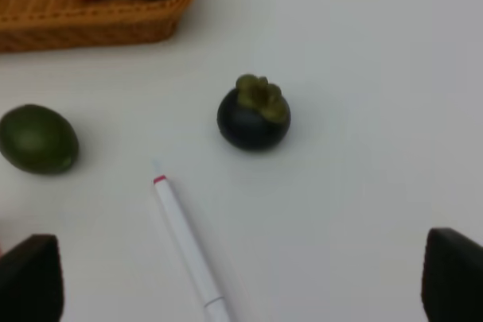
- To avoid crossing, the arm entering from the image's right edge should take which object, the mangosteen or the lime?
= the mangosteen
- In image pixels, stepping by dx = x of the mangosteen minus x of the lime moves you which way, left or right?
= right
